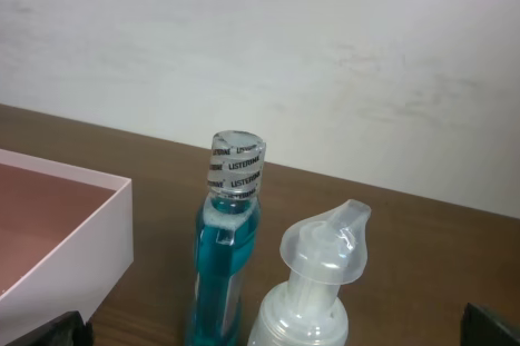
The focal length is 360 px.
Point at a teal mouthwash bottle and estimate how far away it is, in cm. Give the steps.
Pixel: (229, 211)
Opposite edges: (195, 248), (248, 258)
Span in the image = sqrt((248 - 195)**2 + (258 - 248)**2) = 54 px
Physical span ~ 3.2 cm
Distance from the camera = focal length * physical span / span in the image = 360 * 3.2 / 54 = 21.3 cm
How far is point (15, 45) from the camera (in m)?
0.612
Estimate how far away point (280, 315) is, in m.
0.159
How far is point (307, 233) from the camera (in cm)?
15.3
